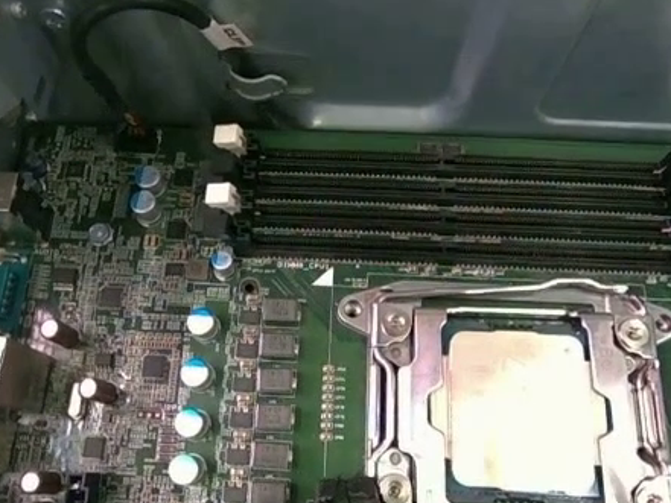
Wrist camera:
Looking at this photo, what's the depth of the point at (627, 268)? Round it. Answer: approx. 19 centimeters
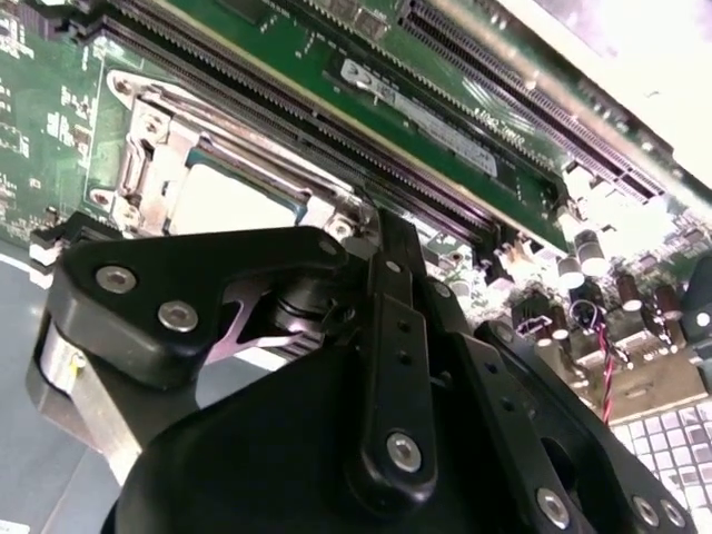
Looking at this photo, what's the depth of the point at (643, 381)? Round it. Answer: approx. 17 centimeters
